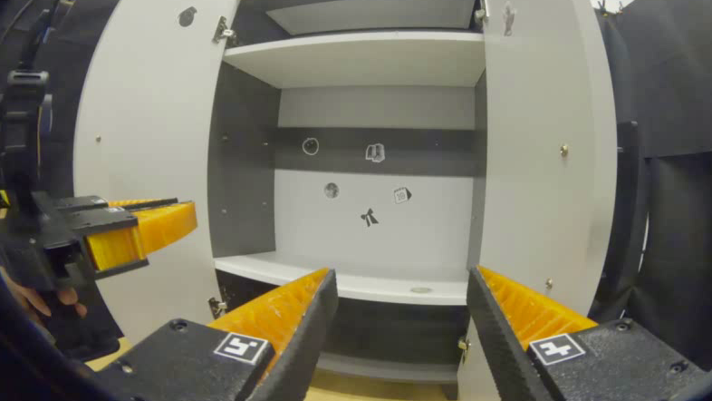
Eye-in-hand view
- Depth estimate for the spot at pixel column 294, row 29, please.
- about 24.0 in
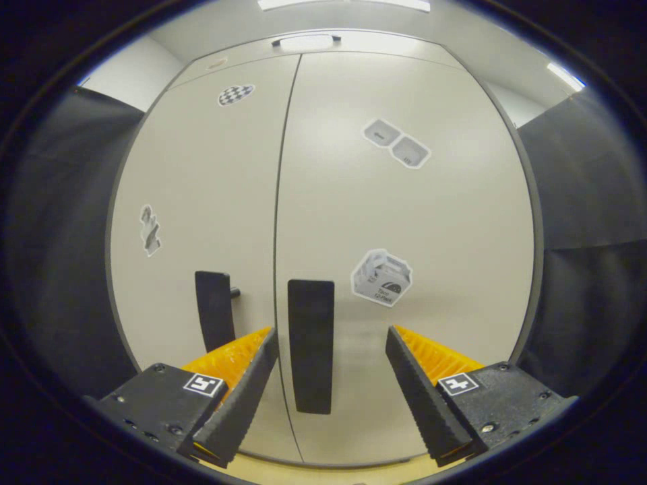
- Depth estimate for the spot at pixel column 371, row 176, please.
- about 6.5 in
